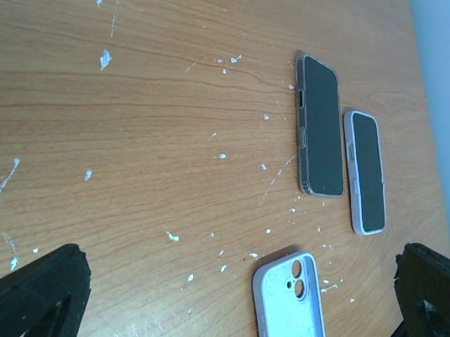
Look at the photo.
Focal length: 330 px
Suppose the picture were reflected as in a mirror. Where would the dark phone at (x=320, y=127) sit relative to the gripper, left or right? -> left
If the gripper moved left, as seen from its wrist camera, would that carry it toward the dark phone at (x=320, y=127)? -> no
